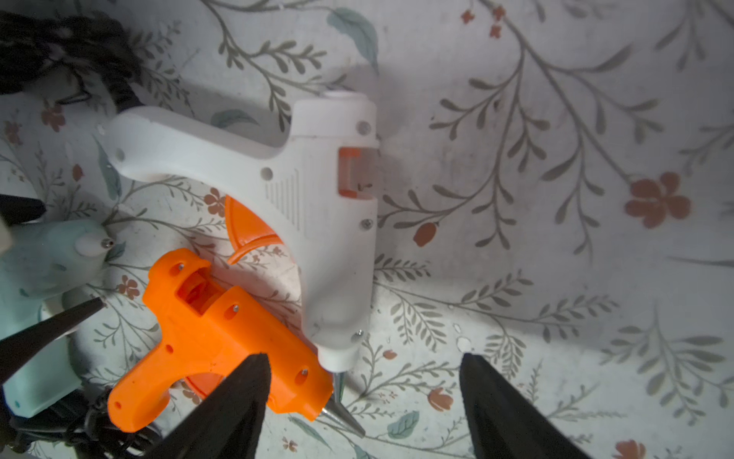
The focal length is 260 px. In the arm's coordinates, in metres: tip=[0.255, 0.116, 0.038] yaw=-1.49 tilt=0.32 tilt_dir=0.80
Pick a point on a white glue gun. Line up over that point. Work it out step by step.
White glue gun: pixel (291, 180)
Where the gripper would land: (379, 319)
Error right in the picture ~ -0.030 m
Error up in the picture ~ 0.065 m
Picture right, in the arm's axes = (cos(yaw), sin(yaw)) = (cos(-1.49), sin(-1.49)) = (0.081, -0.997)
Picture up, in the arm's axes = (-sin(yaw), cos(yaw)) = (0.997, 0.081)
Move = error right * picture right + error up * picture up = -0.030 * (0.081, -0.997) + 0.065 * (0.997, 0.081) = (0.062, 0.035) m
New position = tip + move = (0.255, 0.116) + (0.062, 0.035) = (0.317, 0.151) m
Distance to move = sqrt(0.062**2 + 0.035**2) = 0.071 m
Lined up before the move (within 0.02 m)? 0.071 >= 0.02, so no
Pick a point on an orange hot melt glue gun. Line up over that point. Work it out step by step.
Orange hot melt glue gun: pixel (218, 327)
Where the gripper would land: (379, 319)
Error right in the picture ~ -0.073 m
Error up in the picture ~ 0.000 m
Picture right, in the arm's axes = (cos(yaw), sin(yaw)) = (cos(-1.49), sin(-1.49)) = (0.081, -0.997)
Picture up, in the arm's axes = (-sin(yaw), cos(yaw)) = (0.997, 0.081)
Move = error right * picture right + error up * picture up = -0.073 * (0.081, -0.997) + 0.000 * (0.997, 0.081) = (-0.006, 0.073) m
New position = tip + move = (0.255, 0.116) + (-0.006, 0.073) = (0.249, 0.189) m
Distance to move = sqrt((-0.006)**2 + 0.073**2) = 0.073 m
Lined up before the move (within 0.02 m)? 0.073 >= 0.02, so no
